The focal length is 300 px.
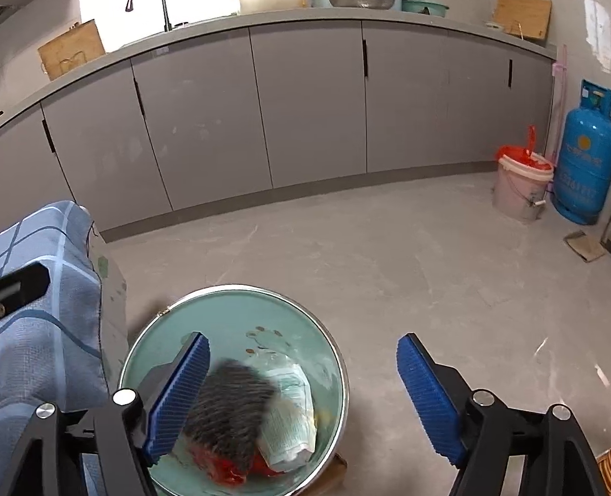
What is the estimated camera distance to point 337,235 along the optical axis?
1.05m

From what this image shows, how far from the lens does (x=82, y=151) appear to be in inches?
34.88

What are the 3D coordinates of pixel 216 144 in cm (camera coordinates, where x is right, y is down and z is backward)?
(-32.5, -38.4, -103.4)

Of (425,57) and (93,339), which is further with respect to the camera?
(425,57)

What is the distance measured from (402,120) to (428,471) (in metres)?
1.20

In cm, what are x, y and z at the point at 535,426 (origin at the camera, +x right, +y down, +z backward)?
(6.6, 5.0, -5.5)

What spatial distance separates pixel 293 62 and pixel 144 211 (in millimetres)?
821

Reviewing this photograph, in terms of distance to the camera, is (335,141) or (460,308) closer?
(460,308)

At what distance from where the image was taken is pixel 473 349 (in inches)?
25.43

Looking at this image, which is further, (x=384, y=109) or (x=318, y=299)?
(x=384, y=109)

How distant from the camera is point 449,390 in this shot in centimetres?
7.6

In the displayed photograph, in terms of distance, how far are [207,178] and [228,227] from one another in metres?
0.21

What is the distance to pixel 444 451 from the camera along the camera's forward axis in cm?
6.4

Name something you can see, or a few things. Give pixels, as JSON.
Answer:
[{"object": "white packet", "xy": [291, 416]}]

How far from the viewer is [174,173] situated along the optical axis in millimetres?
1059

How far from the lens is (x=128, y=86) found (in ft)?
2.66

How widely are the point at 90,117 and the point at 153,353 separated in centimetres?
102.7

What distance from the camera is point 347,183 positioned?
126.4 centimetres
